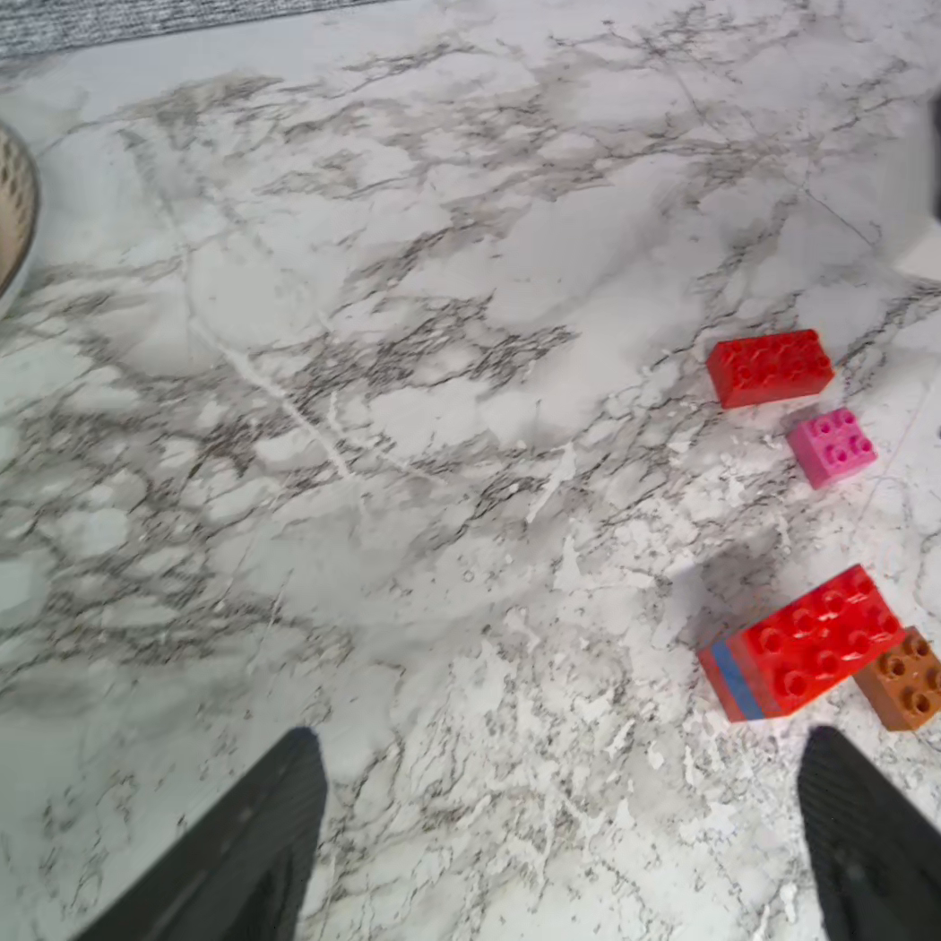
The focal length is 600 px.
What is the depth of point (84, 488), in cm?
27.9
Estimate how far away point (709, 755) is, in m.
0.260
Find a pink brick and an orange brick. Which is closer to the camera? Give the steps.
Pink brick: pixel (833, 450), depth ≈ 30.4 cm
Orange brick: pixel (905, 681), depth ≈ 26.5 cm
Depths: 26.5 < 30.4
Closer to the camera: orange brick
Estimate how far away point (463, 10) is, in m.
0.452
